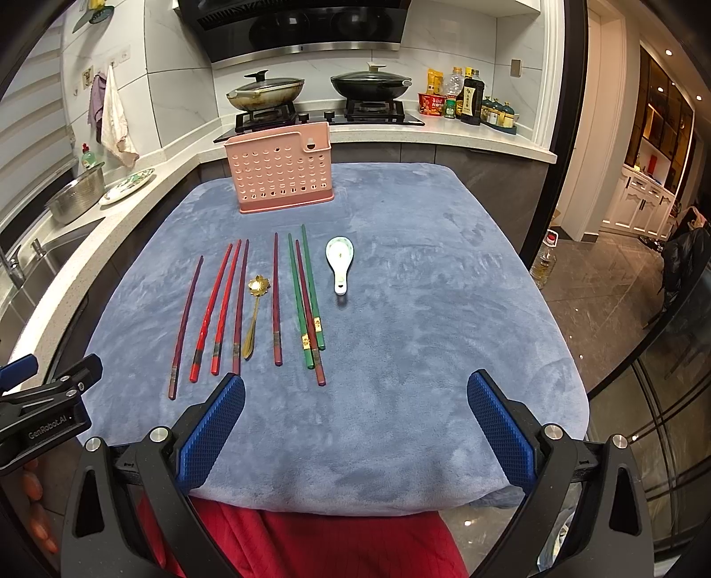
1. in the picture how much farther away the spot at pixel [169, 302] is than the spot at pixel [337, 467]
~131 millimetres
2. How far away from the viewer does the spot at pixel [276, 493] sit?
~181 millimetres
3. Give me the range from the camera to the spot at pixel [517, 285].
~342 millimetres
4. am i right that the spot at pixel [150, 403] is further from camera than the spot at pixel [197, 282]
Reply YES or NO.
NO
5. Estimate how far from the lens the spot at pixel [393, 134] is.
~745 millimetres
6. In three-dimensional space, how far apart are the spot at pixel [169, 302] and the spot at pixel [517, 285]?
~496 millimetres
